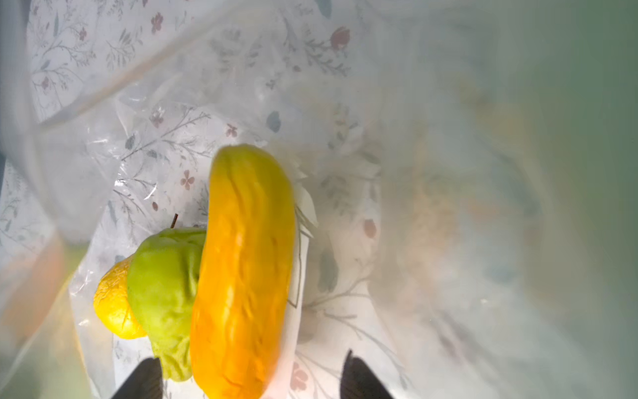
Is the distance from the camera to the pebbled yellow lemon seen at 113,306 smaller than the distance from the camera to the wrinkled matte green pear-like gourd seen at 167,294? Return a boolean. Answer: false
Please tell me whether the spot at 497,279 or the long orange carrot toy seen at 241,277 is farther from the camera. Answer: spot at 497,279
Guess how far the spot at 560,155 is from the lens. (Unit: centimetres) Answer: 15.6
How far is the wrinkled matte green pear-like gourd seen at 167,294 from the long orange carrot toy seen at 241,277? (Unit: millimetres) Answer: 62
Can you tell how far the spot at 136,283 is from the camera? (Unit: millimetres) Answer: 176
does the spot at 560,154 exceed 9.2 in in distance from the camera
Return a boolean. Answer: false
